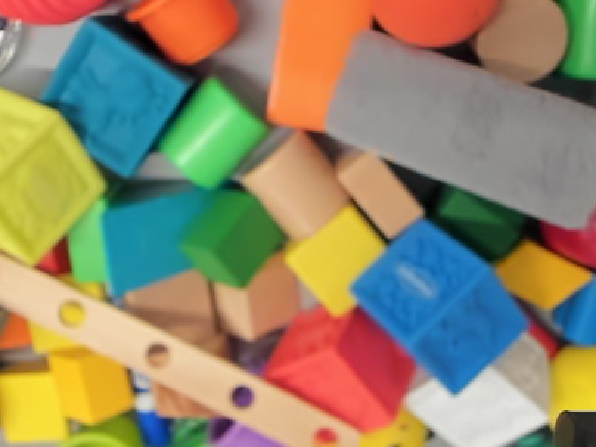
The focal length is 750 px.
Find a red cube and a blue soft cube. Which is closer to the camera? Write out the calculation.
Red cube: at (341, 365), depth ≈ 37.5 cm
Blue soft cube: at (441, 303), depth ≈ 34.0 cm
Compare the depths: 34.0 < 37.5
Closer: blue soft cube
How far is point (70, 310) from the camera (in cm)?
39.9
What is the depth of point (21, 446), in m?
0.46
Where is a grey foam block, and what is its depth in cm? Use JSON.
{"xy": [478, 127], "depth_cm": 33.6}
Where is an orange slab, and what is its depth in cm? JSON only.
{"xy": [314, 31], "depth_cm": 37.2}
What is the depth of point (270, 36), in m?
0.39
